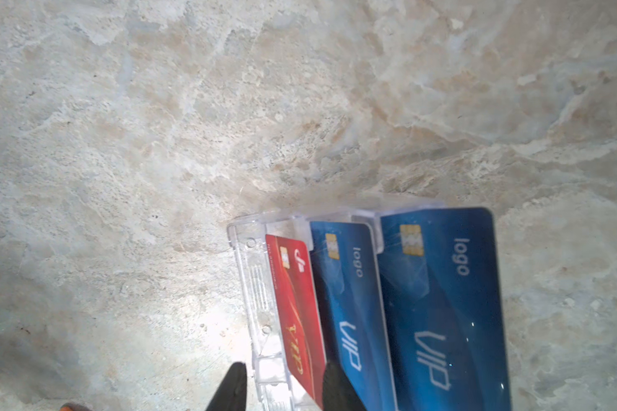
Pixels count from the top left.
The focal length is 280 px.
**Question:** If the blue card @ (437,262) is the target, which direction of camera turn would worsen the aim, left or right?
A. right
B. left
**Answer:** B

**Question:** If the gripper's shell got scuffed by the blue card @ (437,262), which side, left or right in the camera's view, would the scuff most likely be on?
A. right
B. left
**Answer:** A

